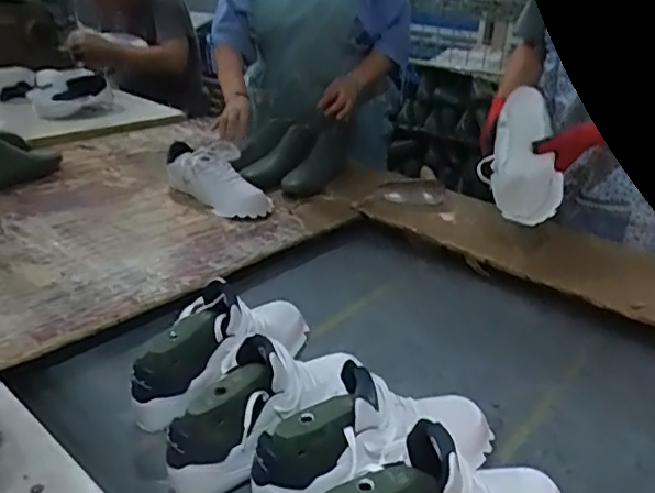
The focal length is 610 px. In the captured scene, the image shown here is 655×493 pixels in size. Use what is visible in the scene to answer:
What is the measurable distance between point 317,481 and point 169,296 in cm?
42.3

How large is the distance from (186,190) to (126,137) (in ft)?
1.378

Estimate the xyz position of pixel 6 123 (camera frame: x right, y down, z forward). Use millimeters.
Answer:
(-987, -376, 1870)

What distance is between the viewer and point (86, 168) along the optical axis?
133.9cm

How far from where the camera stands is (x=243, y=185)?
3.832 ft

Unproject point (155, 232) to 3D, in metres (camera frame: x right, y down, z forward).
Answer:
(-0.309, -0.025, 1.094)

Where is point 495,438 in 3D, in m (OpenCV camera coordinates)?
(0.198, 0.227, 0.721)

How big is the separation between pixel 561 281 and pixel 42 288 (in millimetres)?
828

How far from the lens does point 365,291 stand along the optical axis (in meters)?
1.022

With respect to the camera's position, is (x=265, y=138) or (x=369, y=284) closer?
(x=369, y=284)

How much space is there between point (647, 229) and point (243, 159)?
2.708 feet

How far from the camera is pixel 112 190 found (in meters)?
1.245

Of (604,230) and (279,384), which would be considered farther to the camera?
(604,230)

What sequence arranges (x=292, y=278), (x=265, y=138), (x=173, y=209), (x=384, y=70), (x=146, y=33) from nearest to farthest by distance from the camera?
(x=292, y=278) → (x=173, y=209) → (x=265, y=138) → (x=384, y=70) → (x=146, y=33)

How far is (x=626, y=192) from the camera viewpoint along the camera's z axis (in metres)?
1.185

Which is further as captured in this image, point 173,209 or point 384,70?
point 384,70

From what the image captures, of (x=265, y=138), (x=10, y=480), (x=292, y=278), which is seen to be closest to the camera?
(x=10, y=480)

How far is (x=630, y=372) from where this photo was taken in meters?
0.871

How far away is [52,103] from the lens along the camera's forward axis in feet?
5.518

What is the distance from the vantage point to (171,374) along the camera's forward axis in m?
0.702

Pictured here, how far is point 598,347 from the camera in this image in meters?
0.916

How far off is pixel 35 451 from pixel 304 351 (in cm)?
35.1

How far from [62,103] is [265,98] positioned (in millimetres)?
578
